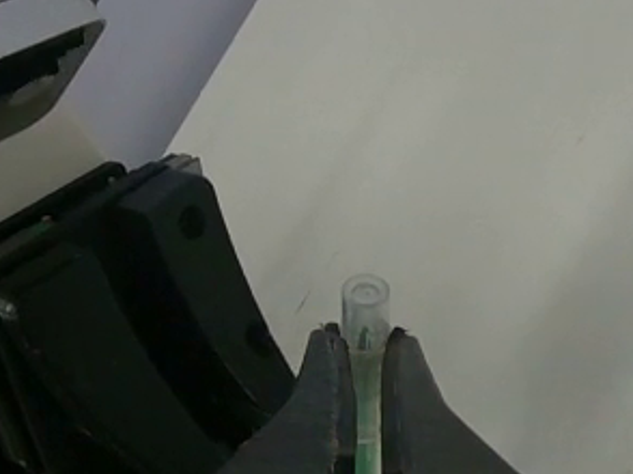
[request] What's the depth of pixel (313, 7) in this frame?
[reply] 25.5 in
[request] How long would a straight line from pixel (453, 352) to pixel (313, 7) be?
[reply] 13.4 in
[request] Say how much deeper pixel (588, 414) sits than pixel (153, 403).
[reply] 6.2 in
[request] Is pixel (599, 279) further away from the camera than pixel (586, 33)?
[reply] no
